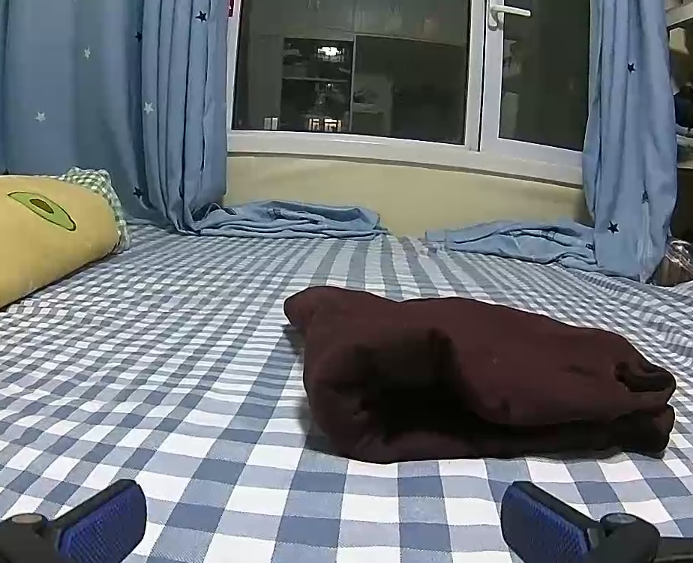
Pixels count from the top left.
Along the camera's viewing axis, point (x=631, y=205) is 1392 mm out.
In this image, point (x=594, y=1) is behind point (x=111, y=310) by roughly 800 mm.
For point (x=28, y=269) versus point (x=205, y=457), closer to the camera is point (x=205, y=457).
The distance from the camera to point (x=324, y=429) comes out to 352 mm.
In camera coordinates, point (x=89, y=431) has a depth of 340 mm.
